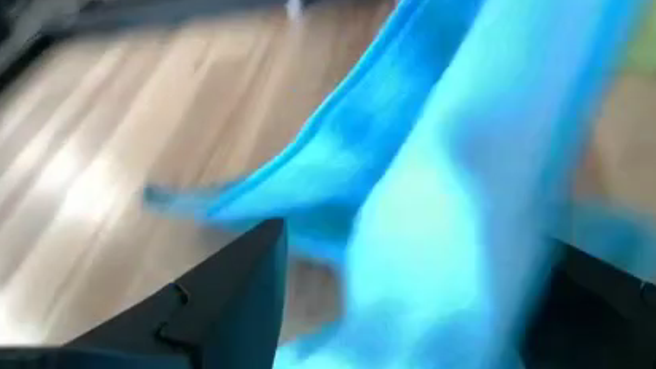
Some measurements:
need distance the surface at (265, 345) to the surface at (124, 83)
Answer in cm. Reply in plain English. Straight-line distance, the surface at (265, 345) to the surface at (124, 83): 47 cm.
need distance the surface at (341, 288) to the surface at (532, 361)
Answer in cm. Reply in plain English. Straight-line distance, the surface at (341, 288) to the surface at (532, 361): 18 cm.
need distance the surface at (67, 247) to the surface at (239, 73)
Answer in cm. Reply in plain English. Straight-line distance, the surface at (67, 247) to the surface at (239, 73): 20 cm.
